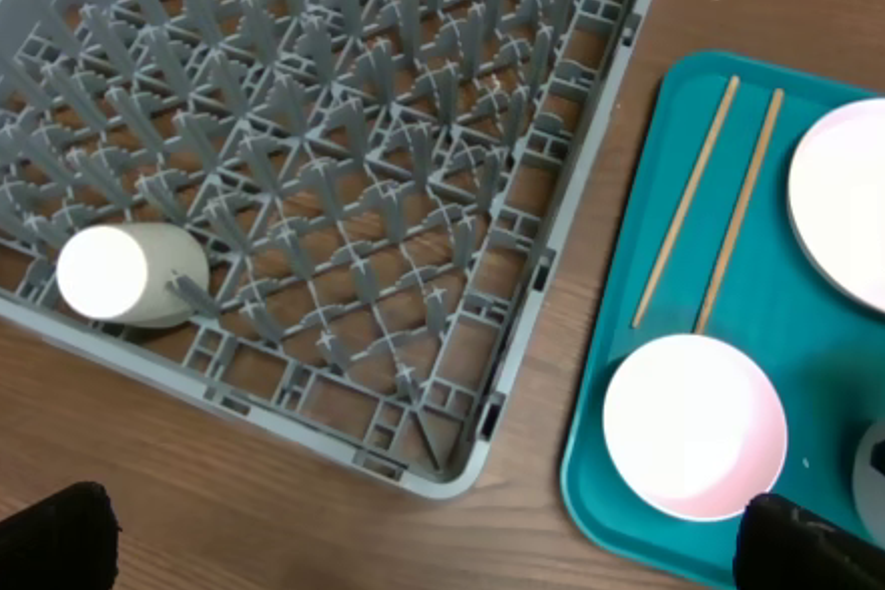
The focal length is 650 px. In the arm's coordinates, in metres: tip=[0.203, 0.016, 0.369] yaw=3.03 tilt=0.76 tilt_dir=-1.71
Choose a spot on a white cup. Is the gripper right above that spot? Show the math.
White cup: pixel (129, 275)
Where the gripper would land: (411, 498)
Error right in the image ≈ -0.173 m
Error up in the image ≈ 0.127 m
Image right, in the arm's axes = (cos(yaw), sin(yaw)) = (cos(3.03), sin(3.03)) = (-0.994, 0.111)
Image up, in the arm's axes = (-sin(yaw), cos(yaw)) = (-0.111, -0.994)
Move = error right × image right + error up × image up = -0.173 × (-0.994, 0.111) + 0.127 × (-0.111, -0.994) = (0.158, -0.145) m
New position = tip + move = (0.203, 0.016) + (0.158, -0.145) = (0.361, -0.129) m
Length of the move = √(0.158² + (-0.145)²) = 0.214 m
Lined up (within 0.02 m)? 0.214 ≥ 0.02, so no
